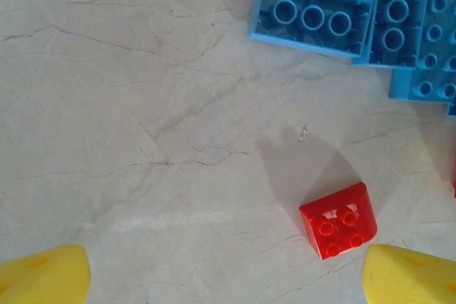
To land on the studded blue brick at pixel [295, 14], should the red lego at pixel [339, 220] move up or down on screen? up
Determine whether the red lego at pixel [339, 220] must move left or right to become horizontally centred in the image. left
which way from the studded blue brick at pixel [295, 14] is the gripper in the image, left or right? left
